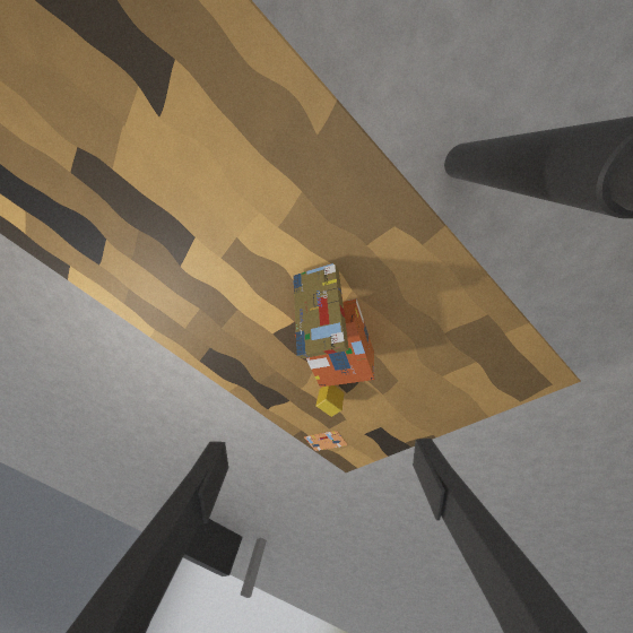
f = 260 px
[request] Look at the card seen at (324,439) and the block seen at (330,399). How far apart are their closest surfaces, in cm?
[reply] 9.9 cm
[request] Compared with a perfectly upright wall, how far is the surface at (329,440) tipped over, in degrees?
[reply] 90 degrees
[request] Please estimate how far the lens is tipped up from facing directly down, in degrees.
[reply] 33 degrees
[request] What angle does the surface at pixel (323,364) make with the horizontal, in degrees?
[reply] 0 degrees
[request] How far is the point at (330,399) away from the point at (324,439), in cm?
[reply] 17.9 cm
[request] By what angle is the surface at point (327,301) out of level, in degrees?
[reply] 52 degrees
